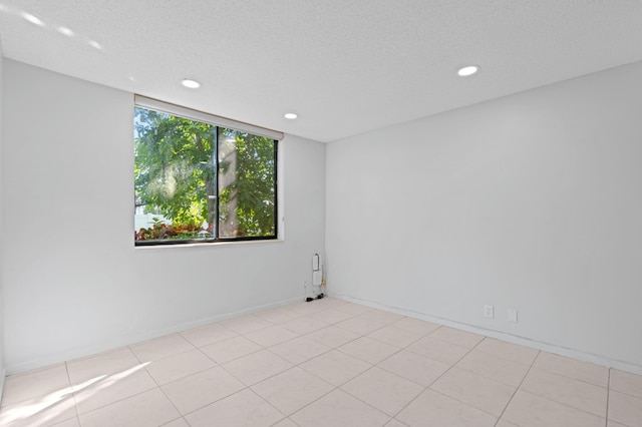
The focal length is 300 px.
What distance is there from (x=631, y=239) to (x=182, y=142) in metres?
4.25

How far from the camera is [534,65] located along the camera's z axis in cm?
241

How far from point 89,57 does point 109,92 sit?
0.56 m

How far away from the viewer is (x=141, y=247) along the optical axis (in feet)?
9.89

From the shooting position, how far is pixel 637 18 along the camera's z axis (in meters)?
1.85

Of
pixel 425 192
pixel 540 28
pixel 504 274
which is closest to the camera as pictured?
pixel 540 28

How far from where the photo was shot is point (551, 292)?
2.73m

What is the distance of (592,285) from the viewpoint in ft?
8.34

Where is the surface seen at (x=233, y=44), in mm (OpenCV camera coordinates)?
(-609, -1172, 2107)

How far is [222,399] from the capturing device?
2033 millimetres

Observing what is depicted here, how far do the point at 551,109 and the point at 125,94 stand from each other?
395cm

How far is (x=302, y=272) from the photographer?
4469mm

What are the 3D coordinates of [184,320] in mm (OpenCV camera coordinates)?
(-1477, 1152, 3277)

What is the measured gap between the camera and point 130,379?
2.28 metres

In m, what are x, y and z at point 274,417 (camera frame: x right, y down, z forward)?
(-0.28, 1.24, 1.85)

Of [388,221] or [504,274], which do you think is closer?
[504,274]

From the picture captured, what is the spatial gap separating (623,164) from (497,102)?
1.16m

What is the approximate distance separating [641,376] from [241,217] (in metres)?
4.03

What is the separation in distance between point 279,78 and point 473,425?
2838mm

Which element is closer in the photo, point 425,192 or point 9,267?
point 9,267

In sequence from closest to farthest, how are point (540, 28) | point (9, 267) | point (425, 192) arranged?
point (540, 28), point (9, 267), point (425, 192)

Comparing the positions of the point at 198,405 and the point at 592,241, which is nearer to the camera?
the point at 198,405

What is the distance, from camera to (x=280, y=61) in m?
2.34
